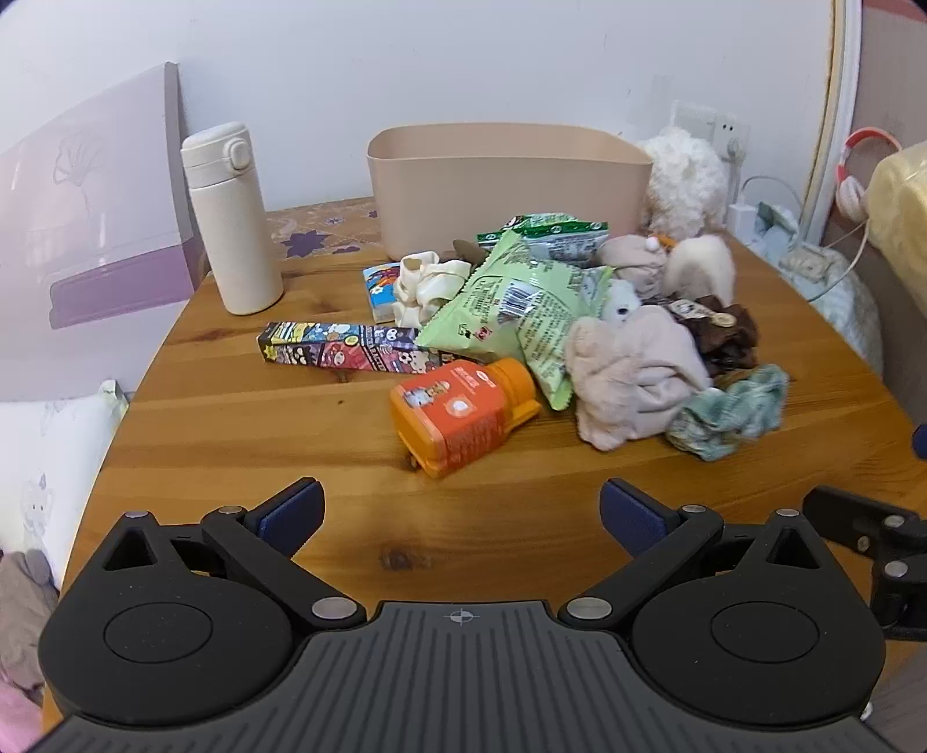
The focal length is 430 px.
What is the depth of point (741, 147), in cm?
56.6
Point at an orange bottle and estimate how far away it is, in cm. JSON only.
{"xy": [457, 423], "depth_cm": 23.0}
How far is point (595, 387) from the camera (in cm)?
22.8
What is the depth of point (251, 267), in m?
0.35
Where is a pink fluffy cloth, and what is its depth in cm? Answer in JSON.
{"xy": [631, 377], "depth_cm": 22.2}
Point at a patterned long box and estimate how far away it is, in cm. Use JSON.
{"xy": [342, 345], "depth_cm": 30.2}
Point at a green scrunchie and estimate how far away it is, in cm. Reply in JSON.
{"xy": [730, 412], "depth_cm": 19.7}
